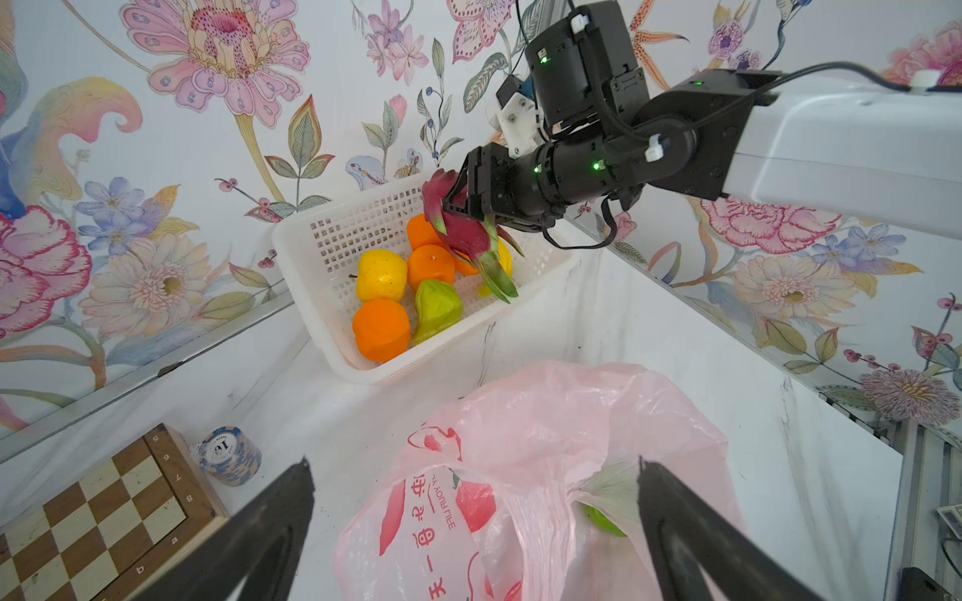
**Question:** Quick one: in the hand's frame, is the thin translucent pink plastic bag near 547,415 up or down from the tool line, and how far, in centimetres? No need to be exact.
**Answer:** Go 13 centimetres down.

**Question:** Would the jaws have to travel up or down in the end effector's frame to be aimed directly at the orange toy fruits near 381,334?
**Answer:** Go down.

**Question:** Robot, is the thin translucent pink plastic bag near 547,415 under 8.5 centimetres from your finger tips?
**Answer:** no

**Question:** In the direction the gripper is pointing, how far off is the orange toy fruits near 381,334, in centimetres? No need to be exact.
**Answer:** Still 28 centimetres.

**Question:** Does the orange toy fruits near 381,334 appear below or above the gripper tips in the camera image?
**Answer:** In the camera image, the orange toy fruits near 381,334 is above the gripper tips.

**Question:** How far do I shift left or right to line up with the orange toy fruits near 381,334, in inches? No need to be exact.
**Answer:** Maybe 4 inches to the left.

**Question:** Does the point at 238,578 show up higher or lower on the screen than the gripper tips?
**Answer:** In the image, the point at 238,578 appears lower than the gripper tips.

